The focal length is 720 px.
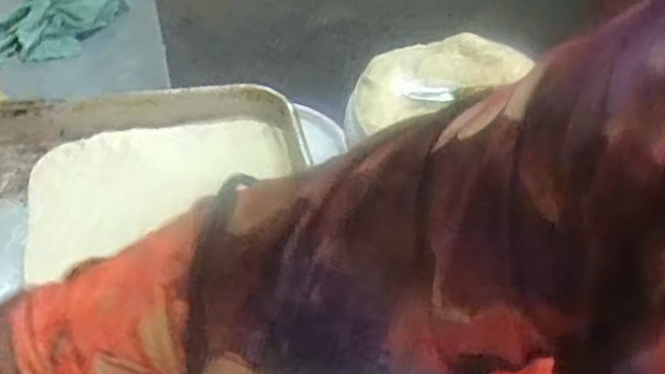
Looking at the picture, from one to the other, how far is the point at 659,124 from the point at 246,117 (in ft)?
1.417

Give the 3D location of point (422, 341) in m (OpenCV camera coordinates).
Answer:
(0.031, 0.054, 0.255)

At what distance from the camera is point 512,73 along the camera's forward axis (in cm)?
102.9

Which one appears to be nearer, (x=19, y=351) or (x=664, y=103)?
(x=664, y=103)

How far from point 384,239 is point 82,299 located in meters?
0.125

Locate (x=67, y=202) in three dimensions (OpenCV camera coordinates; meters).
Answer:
(-0.195, 0.011, 0.524)

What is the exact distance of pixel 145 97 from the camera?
0.570 meters

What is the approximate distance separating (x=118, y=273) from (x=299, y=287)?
3.11 inches

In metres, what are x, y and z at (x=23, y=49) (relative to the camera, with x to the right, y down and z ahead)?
(-0.359, -0.159, 0.819)

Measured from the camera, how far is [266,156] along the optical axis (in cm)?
57.8

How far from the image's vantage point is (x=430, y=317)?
0.247m

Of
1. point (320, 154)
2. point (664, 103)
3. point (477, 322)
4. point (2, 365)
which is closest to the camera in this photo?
point (664, 103)

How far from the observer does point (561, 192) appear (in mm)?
217

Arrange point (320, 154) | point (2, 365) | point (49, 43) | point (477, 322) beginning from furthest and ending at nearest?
point (320, 154) > point (49, 43) > point (2, 365) > point (477, 322)

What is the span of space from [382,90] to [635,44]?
2.479ft

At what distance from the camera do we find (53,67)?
81.4 centimetres

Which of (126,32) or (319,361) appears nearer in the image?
(319,361)

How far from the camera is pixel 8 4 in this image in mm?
858

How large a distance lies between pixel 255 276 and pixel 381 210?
5.5 centimetres

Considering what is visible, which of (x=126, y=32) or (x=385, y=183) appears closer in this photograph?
(x=385, y=183)

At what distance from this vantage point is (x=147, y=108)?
576mm

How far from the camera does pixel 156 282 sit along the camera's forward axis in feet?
0.916

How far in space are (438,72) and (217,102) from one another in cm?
47.3
